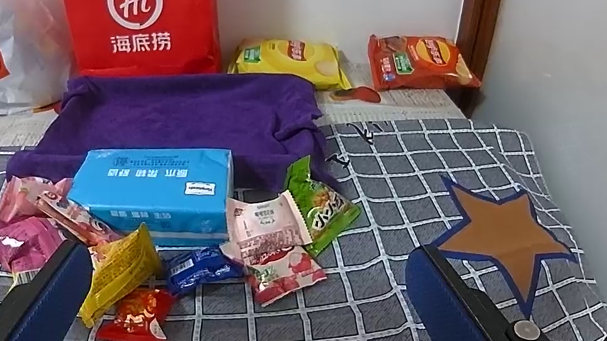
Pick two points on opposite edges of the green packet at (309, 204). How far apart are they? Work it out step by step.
True span ≈ 7.2 cm
Edge pixels: (286, 181), (338, 233)
Apparent span = sqrt((338 - 286)^2 + (233 - 181)^2) = 74 px
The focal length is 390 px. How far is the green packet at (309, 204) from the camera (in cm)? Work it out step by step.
Distance = focal length * true span / apparent span = 390 * 7.2 / 74 = 37.9 cm
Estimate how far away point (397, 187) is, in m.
0.409
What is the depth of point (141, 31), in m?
0.548
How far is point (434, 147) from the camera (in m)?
0.467
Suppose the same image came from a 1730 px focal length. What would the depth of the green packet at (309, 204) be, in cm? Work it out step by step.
Distance = focal length * true span / apparent span = 1730 * 7.2 / 74 = 168.3 cm
